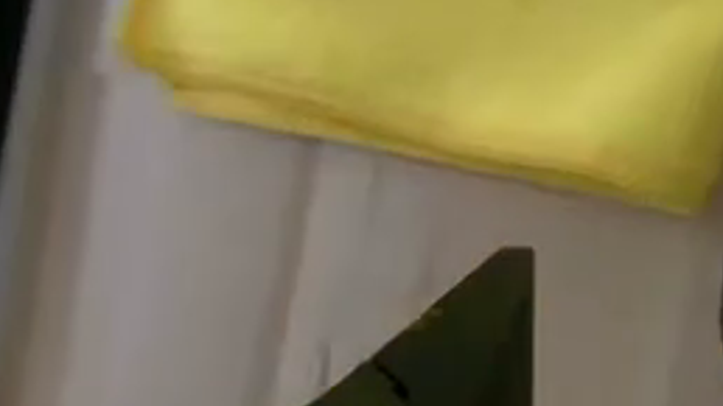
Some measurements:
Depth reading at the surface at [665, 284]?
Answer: 17.3 cm.
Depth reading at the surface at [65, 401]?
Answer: 25.2 cm.
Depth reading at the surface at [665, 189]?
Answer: 15.7 cm.
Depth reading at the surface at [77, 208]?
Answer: 25.1 cm.
